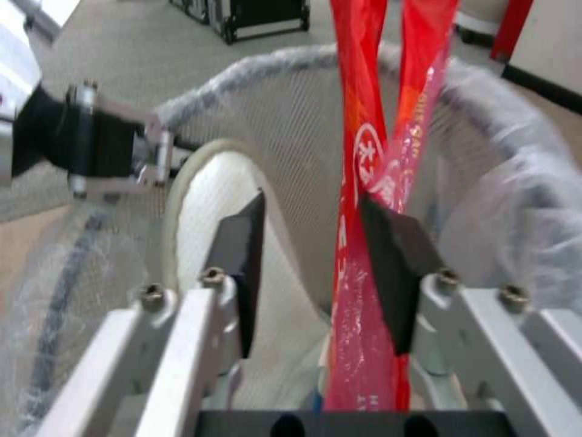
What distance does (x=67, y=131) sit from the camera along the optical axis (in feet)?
0.45

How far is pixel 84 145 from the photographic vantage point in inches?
5.22
